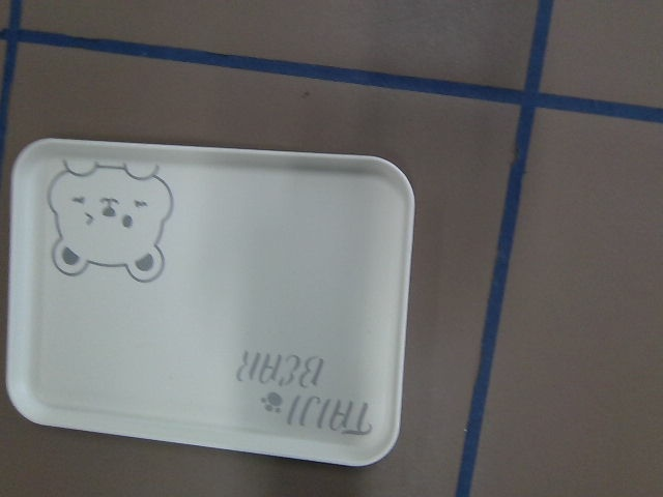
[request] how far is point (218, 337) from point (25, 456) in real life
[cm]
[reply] approximately 20.2 cm
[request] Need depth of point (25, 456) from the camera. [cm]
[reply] approximately 40.3 cm
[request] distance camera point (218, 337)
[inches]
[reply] approximately 14.9 in
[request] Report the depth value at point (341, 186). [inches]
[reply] approximately 14.3 in
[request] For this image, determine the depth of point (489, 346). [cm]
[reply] approximately 34.7 cm
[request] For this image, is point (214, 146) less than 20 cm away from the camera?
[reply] no
